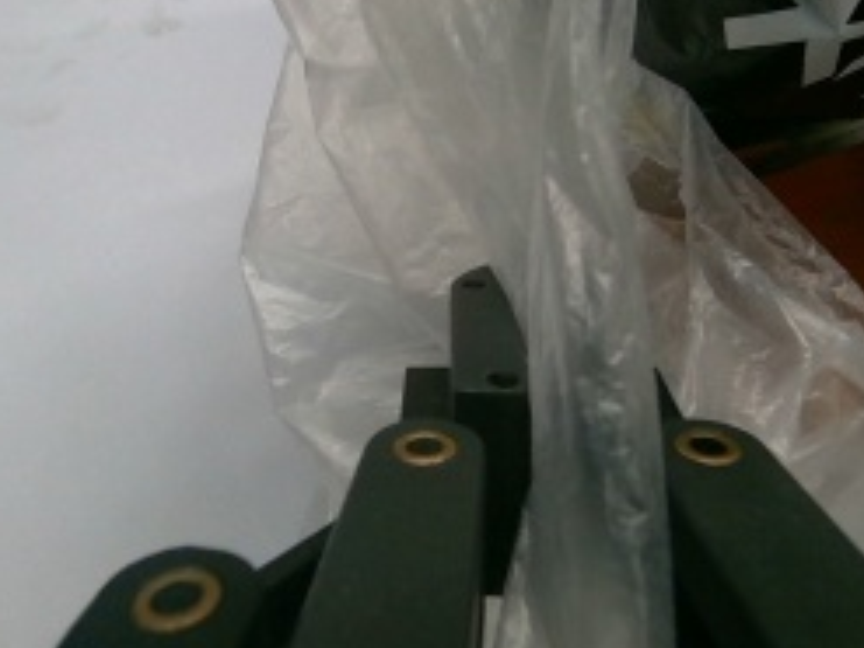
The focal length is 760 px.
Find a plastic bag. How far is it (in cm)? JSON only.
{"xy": [473, 117], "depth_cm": 12.3}
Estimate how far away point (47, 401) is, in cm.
16.3
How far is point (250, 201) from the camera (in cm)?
20.4
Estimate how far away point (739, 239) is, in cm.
16.2
